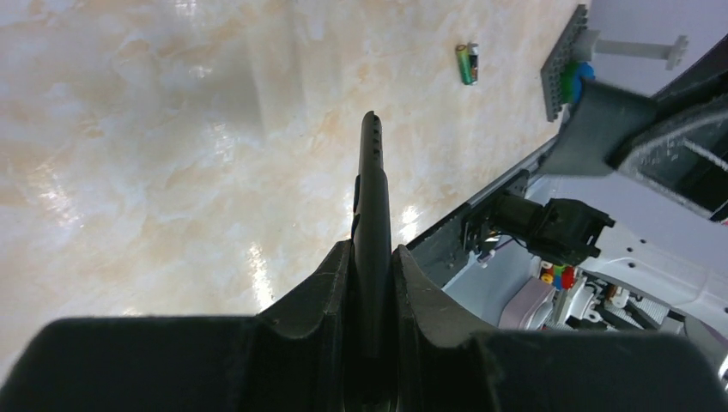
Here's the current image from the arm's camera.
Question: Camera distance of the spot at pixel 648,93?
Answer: about 637 millimeters

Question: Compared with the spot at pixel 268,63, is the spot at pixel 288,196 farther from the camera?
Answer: yes

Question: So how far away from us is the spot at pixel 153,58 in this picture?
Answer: about 185 millimeters

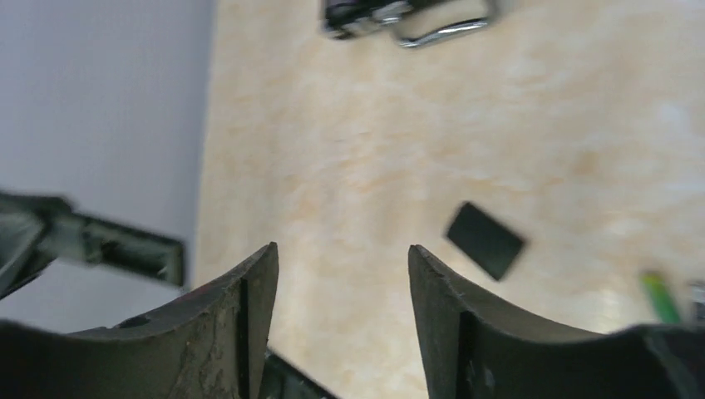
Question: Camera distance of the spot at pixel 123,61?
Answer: about 664 millimeters

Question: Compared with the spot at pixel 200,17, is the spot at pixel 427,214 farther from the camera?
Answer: no

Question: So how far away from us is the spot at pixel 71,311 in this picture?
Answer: about 647 millimeters

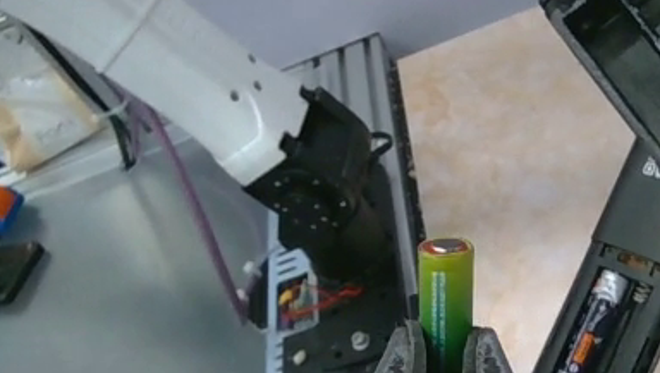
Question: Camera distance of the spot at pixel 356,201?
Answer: about 532 millimeters

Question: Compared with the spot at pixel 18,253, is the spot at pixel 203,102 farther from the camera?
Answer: no

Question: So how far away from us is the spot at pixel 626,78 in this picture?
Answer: about 243 millimeters

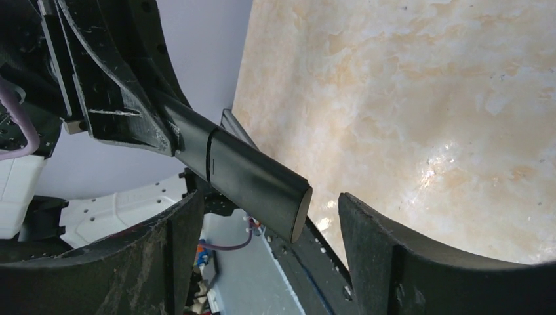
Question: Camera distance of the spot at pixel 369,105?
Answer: about 331 millimeters

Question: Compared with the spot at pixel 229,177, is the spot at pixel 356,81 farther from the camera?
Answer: yes

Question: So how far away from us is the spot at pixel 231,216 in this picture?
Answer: about 728 millimeters

